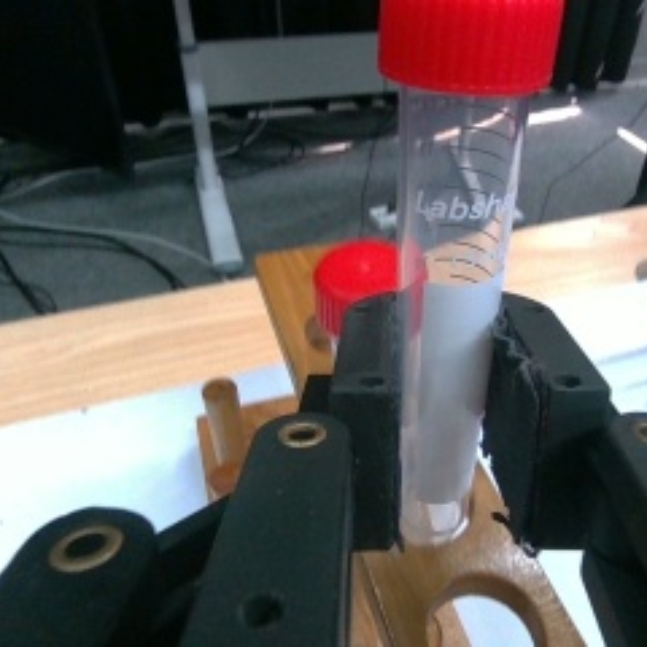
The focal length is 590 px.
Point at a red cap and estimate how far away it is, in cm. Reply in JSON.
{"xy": [462, 47], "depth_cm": 5.9}
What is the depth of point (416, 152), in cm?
7.1
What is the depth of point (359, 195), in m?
1.67
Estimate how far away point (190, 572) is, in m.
0.07
